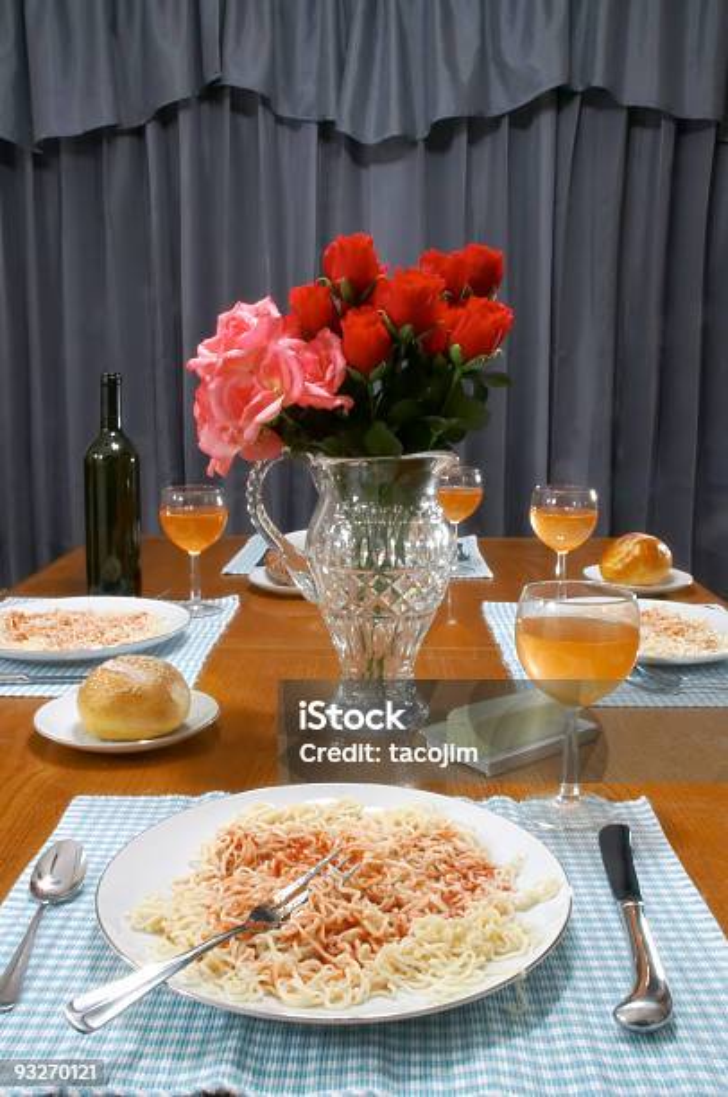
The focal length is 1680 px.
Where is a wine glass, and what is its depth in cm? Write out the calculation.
Position in the image: (574, 673)
Edge pixels: (567, 829), (580, 583)
Apparent size = sqrt((580 - 567)^2 + (829 - 583)^2) = 246 px
Real size: about 17.9 cm
Distance = focal length * real size / apparent size = 1680 * 17.9 / 246 = 122.2 cm
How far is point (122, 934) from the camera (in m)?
0.996
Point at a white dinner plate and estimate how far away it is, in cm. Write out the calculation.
Position in the image: (208, 816)
Edge pixels: (101, 884), (571, 902)
Apparent size = sqrt((571 - 101)^2 + (902 - 884)^2) = 470 px
Real size: about 30.3 cm
Distance = focal length * real size / apparent size = 1680 * 30.3 / 470 = 108.3 cm
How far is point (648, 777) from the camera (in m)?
1.295
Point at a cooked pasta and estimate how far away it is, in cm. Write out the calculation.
Position in the image: (354, 922)
Edge pixels: (135, 911), (551, 893)
Apparent size = sqrt((551 - 135)^2 + (911 - 893)^2) = 416 px
Real size: about 25.2 cm
Distance = focal length * real size / apparent size = 1680 * 25.2 / 416 = 101.8 cm
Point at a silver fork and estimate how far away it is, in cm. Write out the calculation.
Position in the image: (160, 972)
Edge pixels: (70, 1022), (357, 864)
Apparent size = sqrt((357 - 70)^2 + (1022 - 864)^2) = 328 px
Real size: about 18.1 cm
Distance = focal length * real size / apparent size = 1680 * 18.1 / 328 = 92.7 cm
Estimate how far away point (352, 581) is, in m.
1.392
